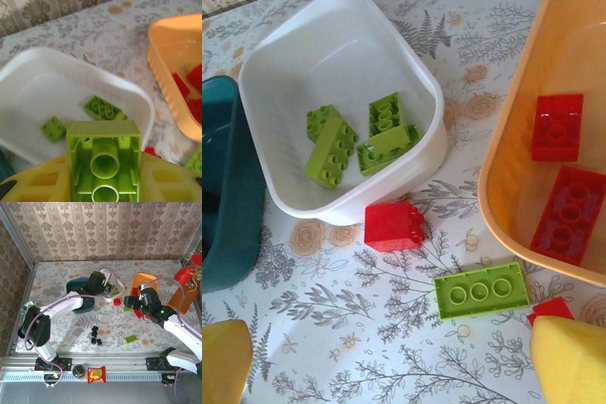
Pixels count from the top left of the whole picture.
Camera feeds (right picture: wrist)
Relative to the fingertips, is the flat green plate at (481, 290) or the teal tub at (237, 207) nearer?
flat green plate
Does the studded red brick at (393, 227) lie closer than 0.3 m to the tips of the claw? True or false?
True.
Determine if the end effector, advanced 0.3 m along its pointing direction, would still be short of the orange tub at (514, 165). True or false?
False.
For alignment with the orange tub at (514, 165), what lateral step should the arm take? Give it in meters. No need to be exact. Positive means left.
-0.10
